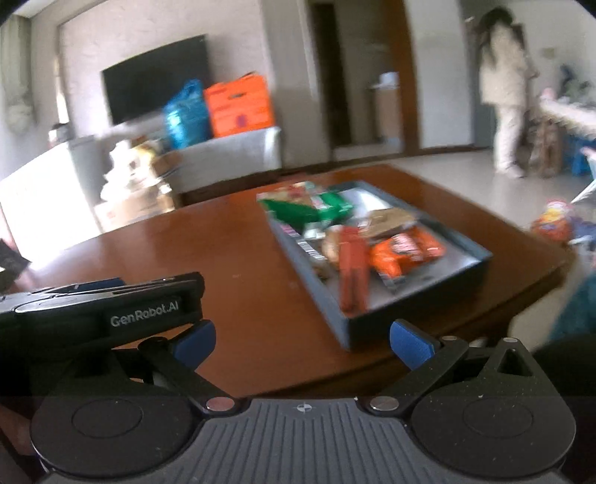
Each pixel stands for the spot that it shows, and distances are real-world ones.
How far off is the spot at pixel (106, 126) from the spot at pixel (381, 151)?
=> 2.85 m
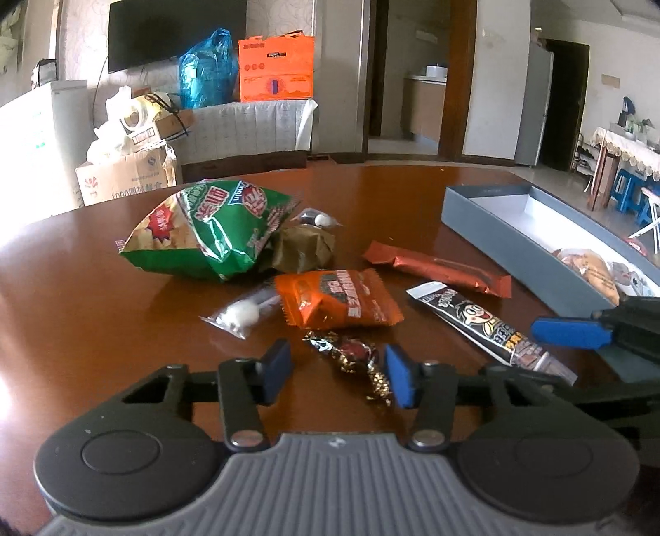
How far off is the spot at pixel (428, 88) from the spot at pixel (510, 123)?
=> 0.96 m
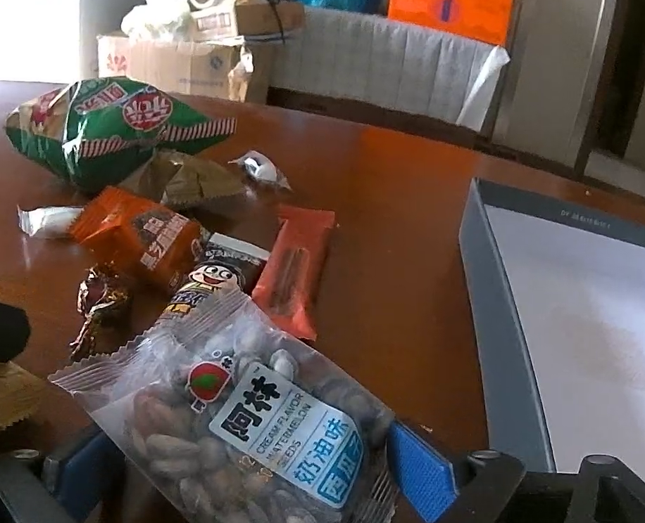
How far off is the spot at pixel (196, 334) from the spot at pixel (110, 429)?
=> 0.03 m
